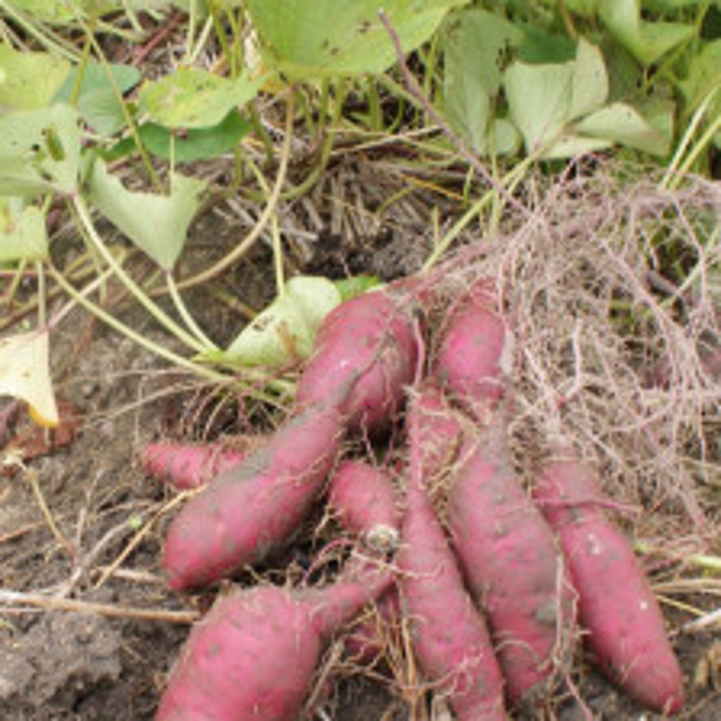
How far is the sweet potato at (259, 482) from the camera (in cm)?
92.0
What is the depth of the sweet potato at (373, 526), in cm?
90.1
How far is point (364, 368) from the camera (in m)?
0.98
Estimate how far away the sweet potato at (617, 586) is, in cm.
85.4
